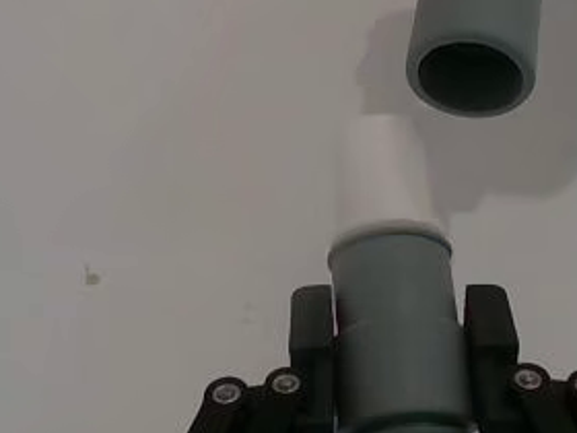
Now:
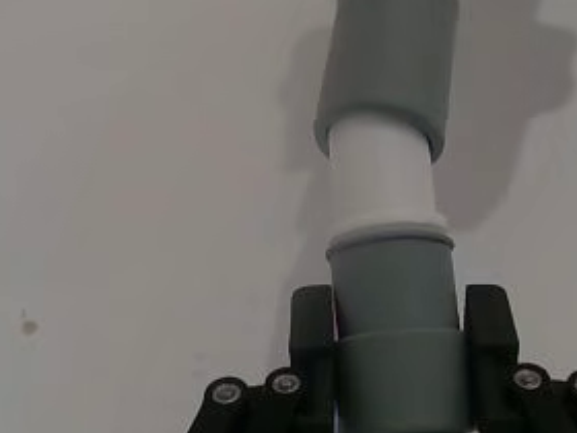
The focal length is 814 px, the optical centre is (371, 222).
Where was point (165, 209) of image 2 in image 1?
[222, 176]
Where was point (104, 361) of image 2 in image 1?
[165, 311]
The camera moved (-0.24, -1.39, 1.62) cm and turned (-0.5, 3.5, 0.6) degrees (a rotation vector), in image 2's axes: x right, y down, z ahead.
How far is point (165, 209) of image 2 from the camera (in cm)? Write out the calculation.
In image 1: (222, 176)
Lens distortion: small
Without the rotation = (222, 176) rotated by (0.5, -3.5, -0.6) degrees = (169, 170)
Disparity in y = 170 - 209 = -39 px
Pixels from centre = 170 - 222 = -52 px
Depth = (focal length · move down - pixels from centre · move ahead) / disparity = (814 · (-1.39) - (-52) · 1.62) / (-39) = (-1131.46 - (-84.24)) / (-39) = -1047.22 / (-39) = 26.9 cm
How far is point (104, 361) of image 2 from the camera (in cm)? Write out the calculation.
In image 1: (165, 311)
Lens distortion: small
Without the rotation = (165, 311) rotated by (0.5, -3.5, -0.6) degrees = (112, 308)
Disparity in y = 308 - 361 = -53 px
Pixels from centre = 308 - 222 = 86 px
Depth = (focal length · move down - pixels from centre · move ahead) / disparity = (814 · (-1.39) - 86 · 1.62) / (-53) = (-1131.46 - 139.32) / (-53) = -1270.78 / (-53) = 24.0 cm
